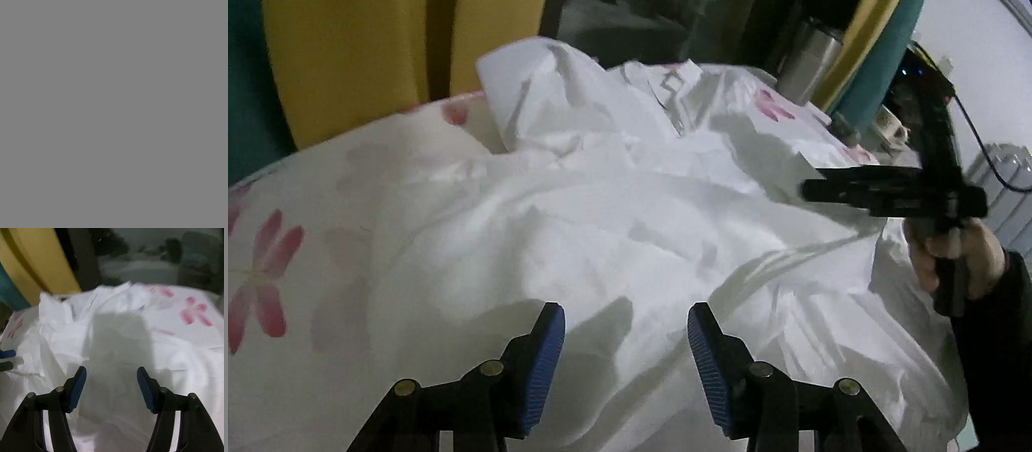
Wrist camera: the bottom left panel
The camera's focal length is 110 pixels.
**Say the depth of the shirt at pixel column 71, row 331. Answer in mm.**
189 mm

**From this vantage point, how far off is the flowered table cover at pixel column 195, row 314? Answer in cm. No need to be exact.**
18 cm

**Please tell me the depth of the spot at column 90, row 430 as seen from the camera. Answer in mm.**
101 mm

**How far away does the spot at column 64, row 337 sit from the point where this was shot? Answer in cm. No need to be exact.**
18 cm

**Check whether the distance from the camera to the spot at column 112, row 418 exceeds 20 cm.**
no

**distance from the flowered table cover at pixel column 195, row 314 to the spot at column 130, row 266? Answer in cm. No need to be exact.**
34 cm

